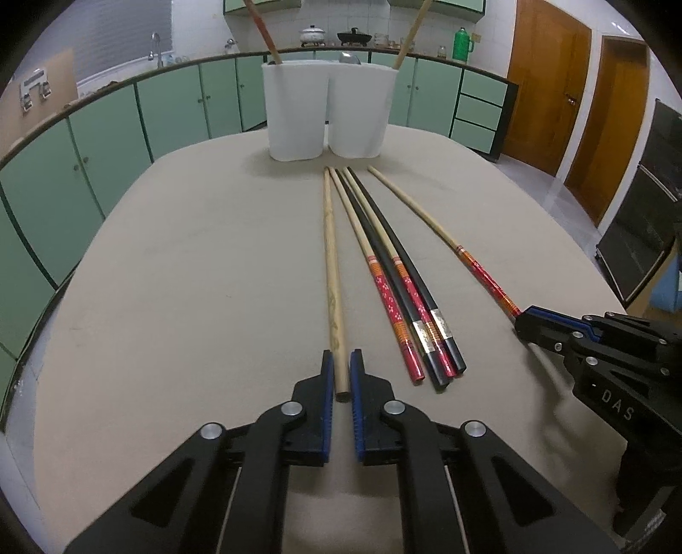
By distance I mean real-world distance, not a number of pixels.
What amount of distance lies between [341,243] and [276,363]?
9.8 cm

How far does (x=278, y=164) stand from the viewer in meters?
0.273

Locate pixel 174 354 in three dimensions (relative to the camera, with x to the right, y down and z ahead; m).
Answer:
(-0.095, 0.037, 0.124)

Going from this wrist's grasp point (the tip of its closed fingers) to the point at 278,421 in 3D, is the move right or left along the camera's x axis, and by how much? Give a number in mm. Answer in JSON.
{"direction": "left", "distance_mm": 19}

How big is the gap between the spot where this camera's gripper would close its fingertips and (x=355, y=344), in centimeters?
1.1

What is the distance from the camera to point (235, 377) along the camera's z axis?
0.394 ft

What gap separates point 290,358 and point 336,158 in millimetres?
252

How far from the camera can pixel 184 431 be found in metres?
0.098

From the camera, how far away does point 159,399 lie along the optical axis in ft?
0.348

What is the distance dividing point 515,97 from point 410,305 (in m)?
2.290

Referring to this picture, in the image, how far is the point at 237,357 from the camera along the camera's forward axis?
128 mm

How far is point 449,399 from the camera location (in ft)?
0.383

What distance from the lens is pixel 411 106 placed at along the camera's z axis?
1670 millimetres

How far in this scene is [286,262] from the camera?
0.564ft

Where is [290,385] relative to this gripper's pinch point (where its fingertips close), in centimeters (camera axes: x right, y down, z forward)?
(-2.4, 1.2, -1.0)

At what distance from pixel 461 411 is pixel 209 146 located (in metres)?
0.445

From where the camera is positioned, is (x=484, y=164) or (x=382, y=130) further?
(x=484, y=164)

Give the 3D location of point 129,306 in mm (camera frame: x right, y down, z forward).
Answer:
(-150, 12, 141)

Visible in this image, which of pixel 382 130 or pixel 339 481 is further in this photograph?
pixel 382 130

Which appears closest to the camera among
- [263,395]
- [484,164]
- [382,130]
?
[263,395]

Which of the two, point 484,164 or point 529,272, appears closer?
point 529,272

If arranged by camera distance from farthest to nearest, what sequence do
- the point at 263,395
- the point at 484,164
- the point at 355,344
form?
1. the point at 484,164
2. the point at 355,344
3. the point at 263,395

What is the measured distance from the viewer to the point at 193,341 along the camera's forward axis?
131 millimetres

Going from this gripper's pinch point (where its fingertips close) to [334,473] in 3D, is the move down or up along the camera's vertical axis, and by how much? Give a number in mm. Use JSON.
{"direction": "down", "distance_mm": 46}

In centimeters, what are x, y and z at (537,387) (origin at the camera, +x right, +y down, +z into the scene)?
(12.1, 6.0, 11.8)

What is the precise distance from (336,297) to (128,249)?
0.198 metres

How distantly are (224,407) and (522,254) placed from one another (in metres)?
0.255
